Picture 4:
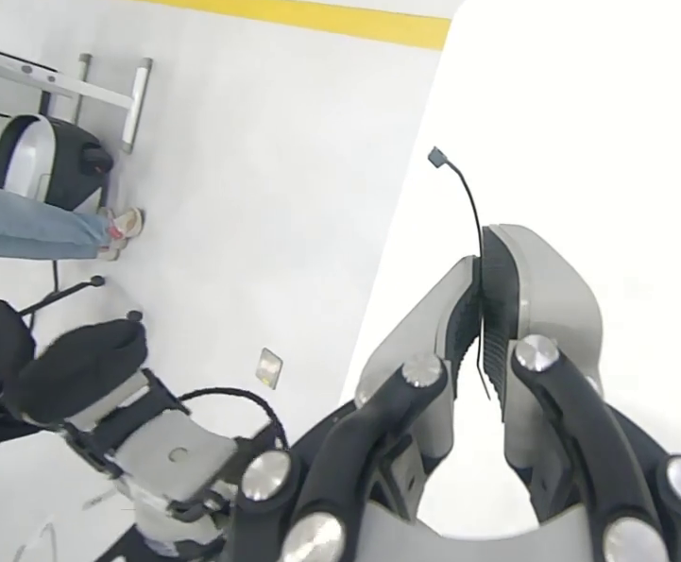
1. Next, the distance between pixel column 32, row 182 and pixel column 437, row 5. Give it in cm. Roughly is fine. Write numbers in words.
two hundred twenty-one centimetres
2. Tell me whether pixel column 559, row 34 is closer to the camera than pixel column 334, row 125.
yep
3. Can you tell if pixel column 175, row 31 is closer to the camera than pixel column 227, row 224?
nope
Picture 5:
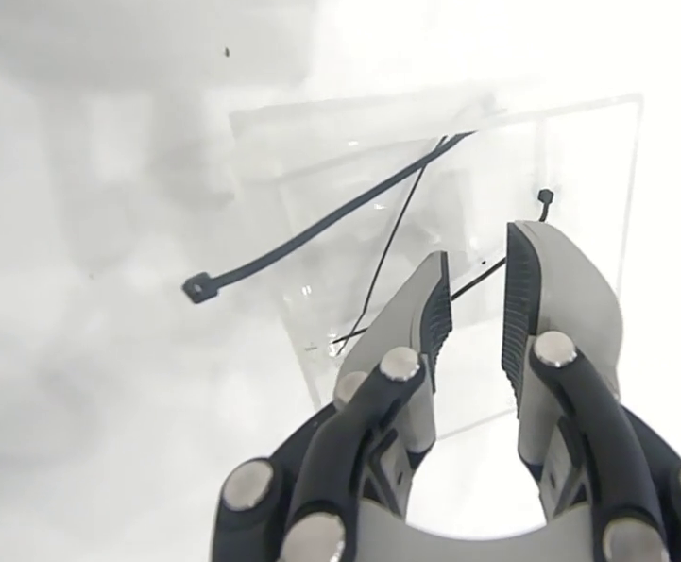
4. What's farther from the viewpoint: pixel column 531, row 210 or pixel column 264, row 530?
pixel column 531, row 210
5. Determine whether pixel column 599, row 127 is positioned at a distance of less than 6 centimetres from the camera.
nope
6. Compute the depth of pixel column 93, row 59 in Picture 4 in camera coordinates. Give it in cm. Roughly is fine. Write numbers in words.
two hundred ninety-six centimetres
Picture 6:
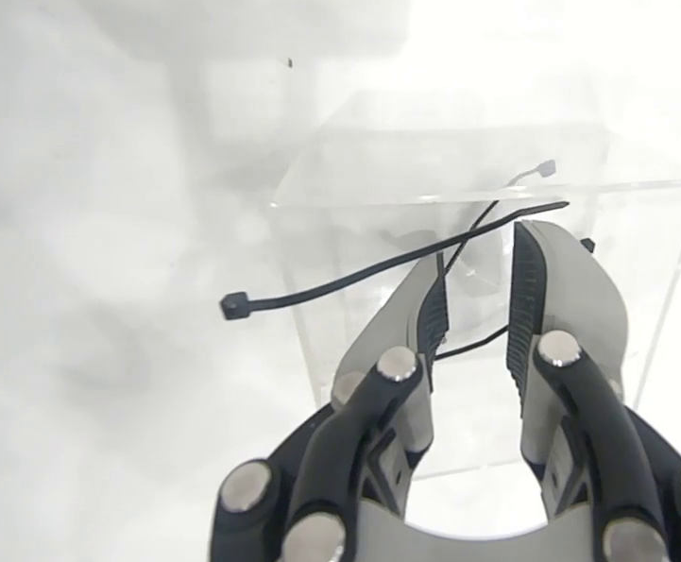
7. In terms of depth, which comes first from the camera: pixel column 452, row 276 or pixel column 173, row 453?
pixel column 452, row 276
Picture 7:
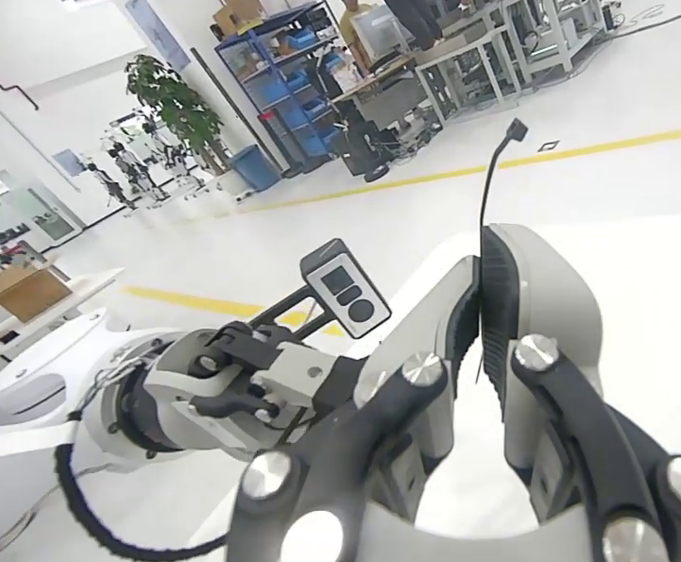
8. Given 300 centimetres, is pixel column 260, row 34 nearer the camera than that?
nope
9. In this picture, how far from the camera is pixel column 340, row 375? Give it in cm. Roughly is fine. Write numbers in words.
nineteen centimetres
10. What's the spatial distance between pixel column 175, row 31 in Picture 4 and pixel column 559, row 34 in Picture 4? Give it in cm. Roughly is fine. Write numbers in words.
two hundred forty-four centimetres
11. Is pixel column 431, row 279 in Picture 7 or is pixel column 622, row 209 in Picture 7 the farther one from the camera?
pixel column 622, row 209 in Picture 7
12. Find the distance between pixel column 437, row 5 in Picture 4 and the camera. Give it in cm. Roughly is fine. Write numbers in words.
one hundred twenty-seven centimetres
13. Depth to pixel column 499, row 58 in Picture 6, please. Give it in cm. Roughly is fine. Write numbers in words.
ten centimetres
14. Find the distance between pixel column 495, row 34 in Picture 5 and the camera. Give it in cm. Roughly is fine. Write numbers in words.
eleven centimetres
